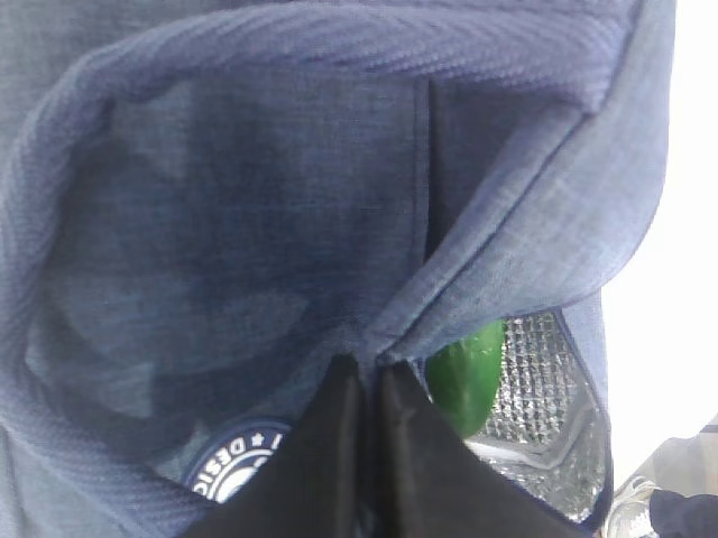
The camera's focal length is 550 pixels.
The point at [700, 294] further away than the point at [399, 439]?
yep
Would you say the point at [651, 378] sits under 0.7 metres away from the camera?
yep
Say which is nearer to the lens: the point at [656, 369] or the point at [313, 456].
point at [313, 456]
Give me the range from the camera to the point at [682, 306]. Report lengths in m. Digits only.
0.464
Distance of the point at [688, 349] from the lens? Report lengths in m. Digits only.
0.471
